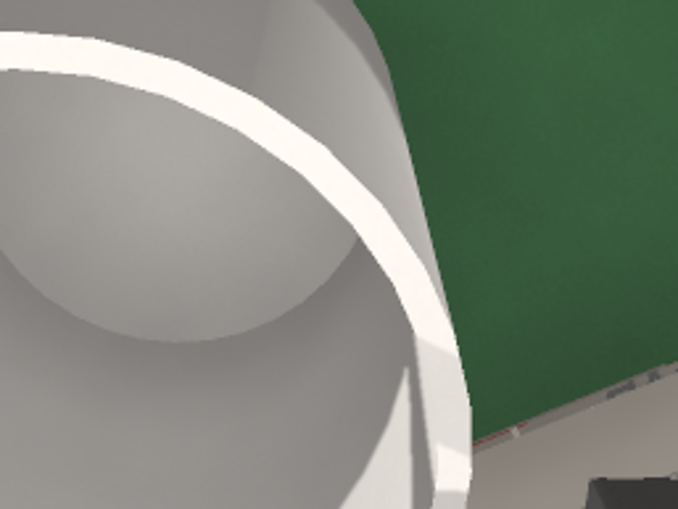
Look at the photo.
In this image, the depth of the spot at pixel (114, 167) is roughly 21.7 centimetres.
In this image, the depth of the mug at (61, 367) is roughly 20.7 centimetres.
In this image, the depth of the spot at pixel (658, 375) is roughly 23.5 centimetres.
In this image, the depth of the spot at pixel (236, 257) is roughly 22.3 centimetres.
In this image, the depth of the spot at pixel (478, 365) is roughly 23.5 centimetres.
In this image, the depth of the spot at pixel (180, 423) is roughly 19.8 centimetres.
